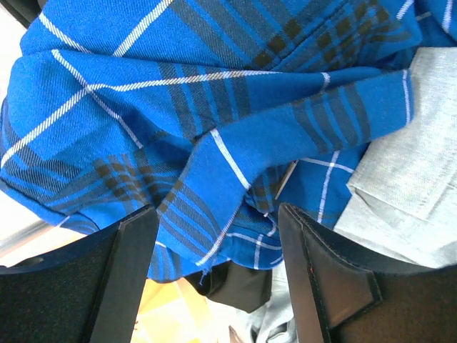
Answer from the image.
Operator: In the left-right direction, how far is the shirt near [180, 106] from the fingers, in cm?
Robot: left by 1.8 cm
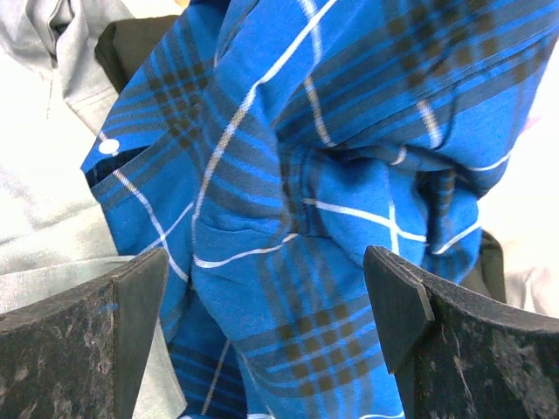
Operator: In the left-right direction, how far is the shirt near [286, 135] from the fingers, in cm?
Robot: right by 1.1 cm
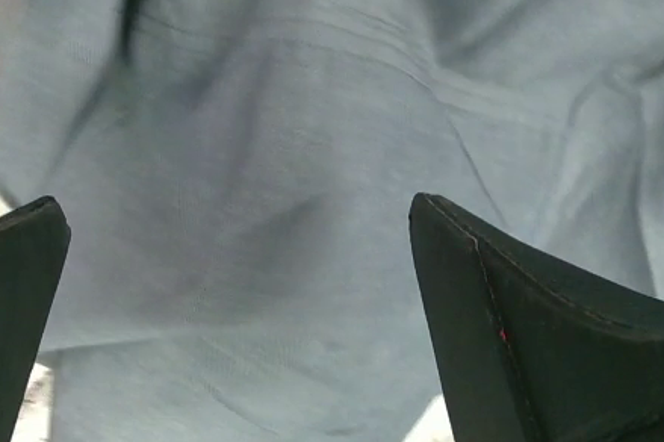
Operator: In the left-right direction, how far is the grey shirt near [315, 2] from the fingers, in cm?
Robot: right by 2.2 cm
